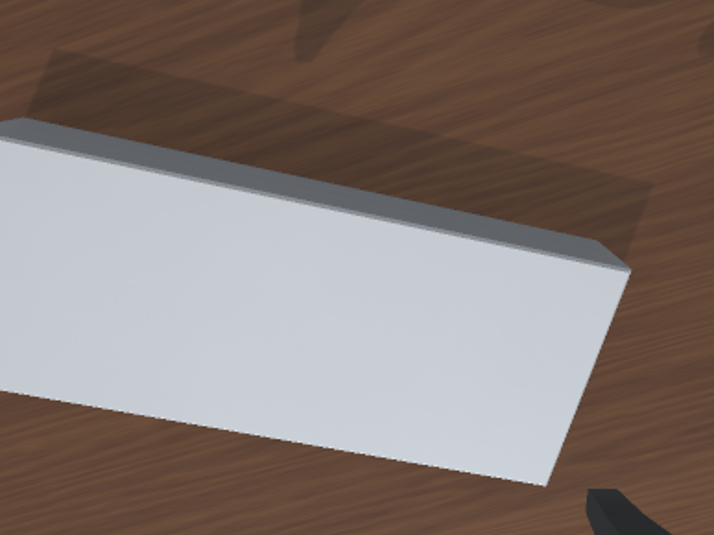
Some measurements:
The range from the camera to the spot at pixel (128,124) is 16.5 centimetres.
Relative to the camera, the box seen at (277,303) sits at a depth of 15.3 centimetres.
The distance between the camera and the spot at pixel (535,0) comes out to 15.2 centimetres.
